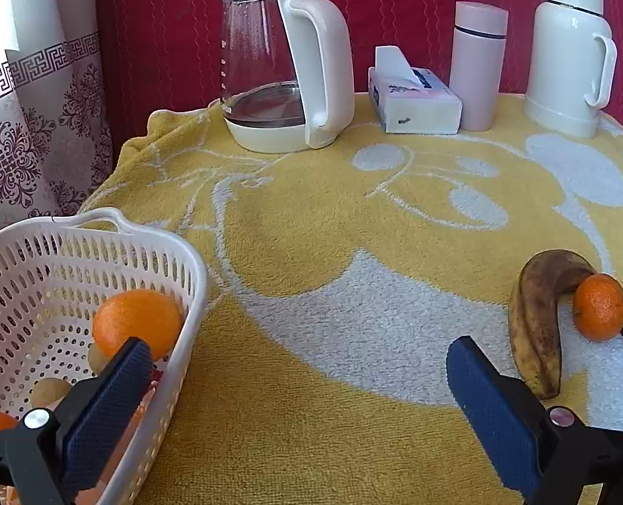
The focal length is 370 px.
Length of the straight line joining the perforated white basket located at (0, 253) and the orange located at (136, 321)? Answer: 118 millimeters
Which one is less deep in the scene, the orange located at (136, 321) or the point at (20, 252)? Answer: The orange located at (136, 321)
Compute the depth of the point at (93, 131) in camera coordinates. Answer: 670 millimeters
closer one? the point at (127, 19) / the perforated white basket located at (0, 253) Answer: The perforated white basket located at (0, 253)
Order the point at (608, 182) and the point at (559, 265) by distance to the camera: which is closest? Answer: The point at (559, 265)
